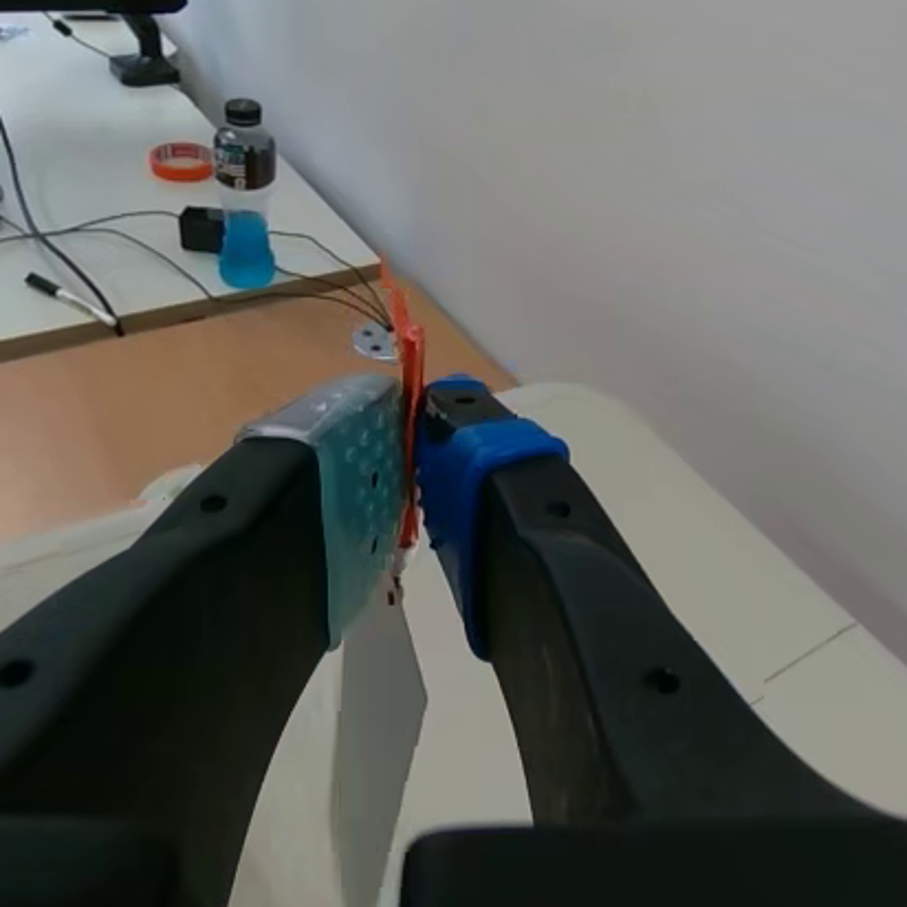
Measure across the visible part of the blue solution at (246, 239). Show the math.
Real size ≈ 9.1 cm
Edge pixels: (246, 212), (246, 287)
Apparent size = 287 - 212 = 75 px
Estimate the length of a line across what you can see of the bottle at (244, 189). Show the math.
Real size ≈ 22.7 cm
Edge pixels: (244, 100), (244, 287)
Apparent size = 287 - 100 = 187 px
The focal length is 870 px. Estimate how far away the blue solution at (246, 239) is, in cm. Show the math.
Distance from the camera = focal length × real size / apparent size = 870 × 9.1 / 75 = 105.6 cm
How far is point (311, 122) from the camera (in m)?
1.258
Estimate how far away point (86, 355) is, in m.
0.927
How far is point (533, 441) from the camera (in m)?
0.105
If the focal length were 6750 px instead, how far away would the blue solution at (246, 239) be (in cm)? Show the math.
Distance from the camera = focal length × real size / apparent size = 6750 × 9.1 / 75 = 819.0 cm
